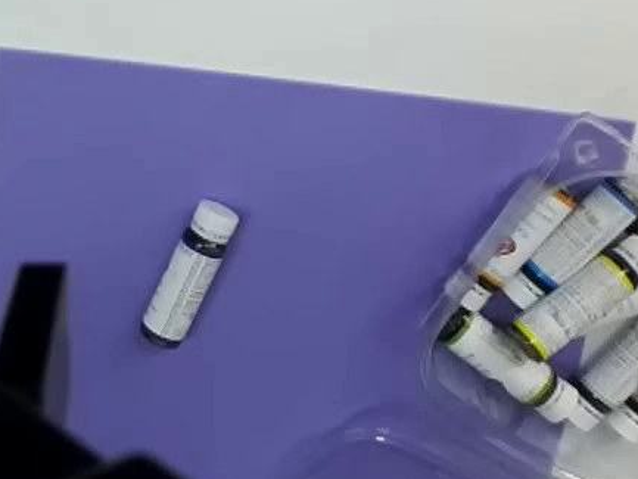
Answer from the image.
(1) What's the straight distance from the purple mat seen at (112, 136) over to pixel (464, 139), in centimeters? Leave out the unit.
Solution: 17.8
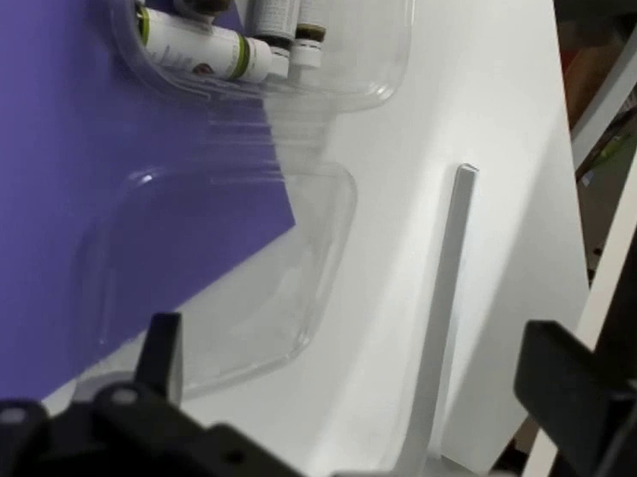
(2) What's the straight distance from the box seen at (361, 25) over to pixel (393, 436), in centimeters? Leave out the unit.
Solution: 33.3
